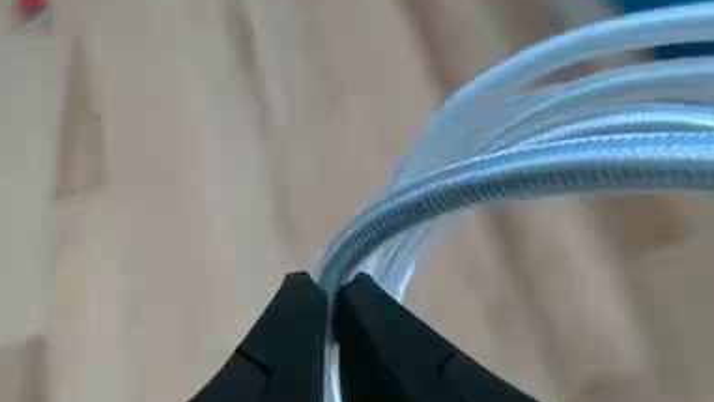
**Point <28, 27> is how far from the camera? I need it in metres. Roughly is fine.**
0.35m.

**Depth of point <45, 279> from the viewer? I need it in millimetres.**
284mm.

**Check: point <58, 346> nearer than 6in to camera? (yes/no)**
No.

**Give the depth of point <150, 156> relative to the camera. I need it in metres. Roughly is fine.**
0.31m.

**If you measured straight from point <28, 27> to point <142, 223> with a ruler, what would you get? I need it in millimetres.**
162mm.

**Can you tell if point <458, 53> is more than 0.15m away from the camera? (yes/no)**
Yes.

